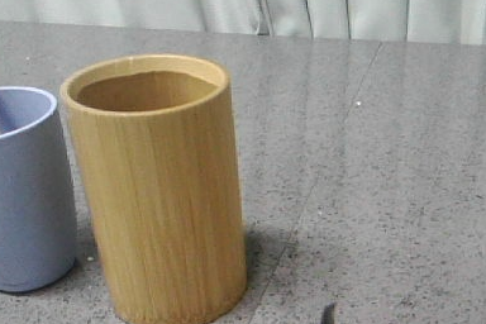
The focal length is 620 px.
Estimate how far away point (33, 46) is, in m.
0.793
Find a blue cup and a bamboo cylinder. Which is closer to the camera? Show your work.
Blue cup: at (1, 191), depth ~ 33.1 cm
Bamboo cylinder: at (151, 122), depth ~ 28.0 cm
Comparison: 28.0 < 33.1
Answer: bamboo cylinder
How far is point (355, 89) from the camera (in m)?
0.644
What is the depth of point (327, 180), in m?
0.484
